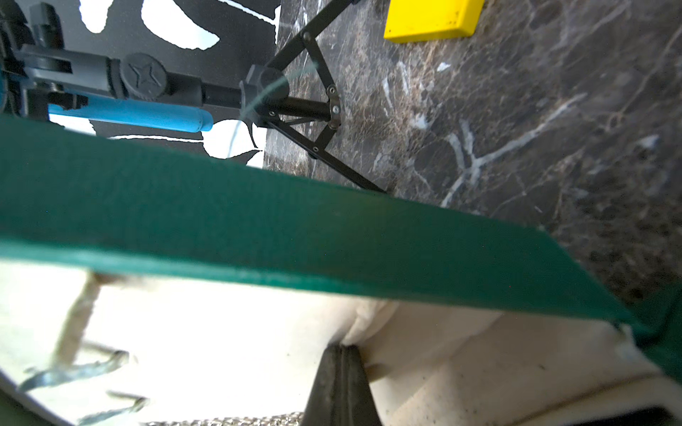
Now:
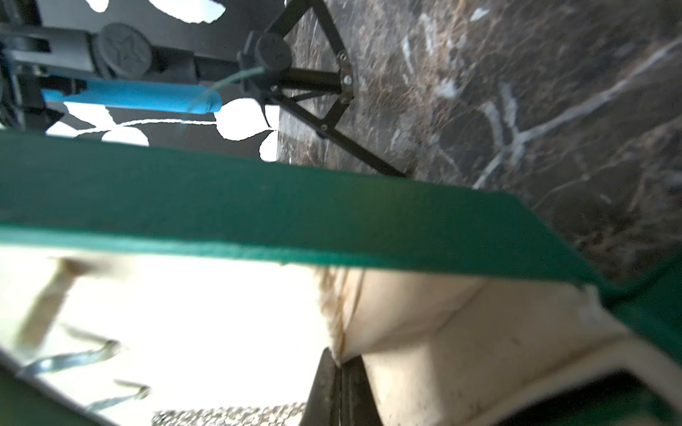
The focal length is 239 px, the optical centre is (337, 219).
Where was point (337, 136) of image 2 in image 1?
[327, 157]
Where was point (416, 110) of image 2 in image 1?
[395, 138]
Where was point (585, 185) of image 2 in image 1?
[524, 199]
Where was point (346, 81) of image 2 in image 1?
[334, 110]
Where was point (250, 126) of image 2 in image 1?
[237, 146]
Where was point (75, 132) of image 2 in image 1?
hidden
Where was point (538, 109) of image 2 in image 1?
[489, 141]
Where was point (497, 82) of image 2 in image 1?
[458, 119]
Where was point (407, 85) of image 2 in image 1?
[387, 116]
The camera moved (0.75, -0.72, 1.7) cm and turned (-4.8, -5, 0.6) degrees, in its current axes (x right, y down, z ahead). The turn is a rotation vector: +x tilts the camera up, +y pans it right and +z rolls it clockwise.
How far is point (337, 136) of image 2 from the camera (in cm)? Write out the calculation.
Same point in image 1: (327, 157)
Lens distortion: small
With the camera's turn undone = (327, 157) rotated by (4.8, 5, -0.6) degrees = (347, 135)
Shift in x = 347 − 337 = 10 px
Pixels from centre = 347 − 337 = 10 px
Depth = (focal length × move right − pixels from centre × move ahead) / shift = (239 × 0.75 − 10 × 1.7) / 10 = (179.25 − 17) / 10 = 162.25 / 10 = 16.2 cm
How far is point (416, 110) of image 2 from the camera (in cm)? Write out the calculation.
Same point in image 1: (395, 138)
Lens distortion: small, but non-square pixels can throw off triangulation
Depth ≈ 15.2 cm
